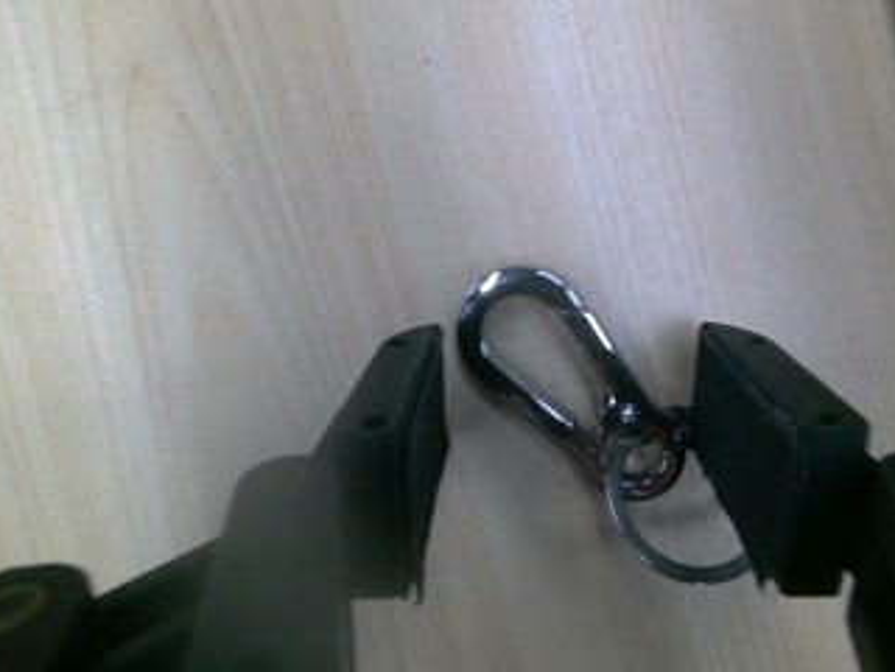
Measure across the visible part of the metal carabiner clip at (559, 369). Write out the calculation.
True size: about 5.1 cm
Endpoints: (475, 285), (673, 483)
Size in the image = sqrt((673 - 475)^2 + (483 - 285)^2) = 280 px
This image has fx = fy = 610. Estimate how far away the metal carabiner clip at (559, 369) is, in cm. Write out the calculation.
Depth = focal length * true size / size in the image = 610 * 5.1 / 280 = 11.1 cm
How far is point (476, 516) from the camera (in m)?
0.113
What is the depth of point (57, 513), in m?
0.112
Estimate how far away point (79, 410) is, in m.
0.111
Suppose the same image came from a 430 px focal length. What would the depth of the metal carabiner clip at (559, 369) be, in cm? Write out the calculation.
Depth = focal length * true size / size in the image = 430 * 5.1 / 280 = 7.8 cm
